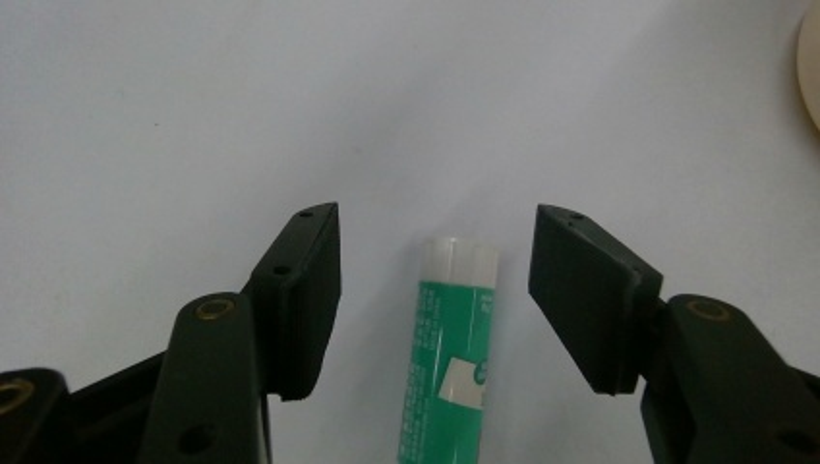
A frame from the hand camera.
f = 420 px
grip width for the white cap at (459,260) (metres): 0.014
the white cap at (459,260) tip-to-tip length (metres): 0.022
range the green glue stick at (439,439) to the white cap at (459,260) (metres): 0.053
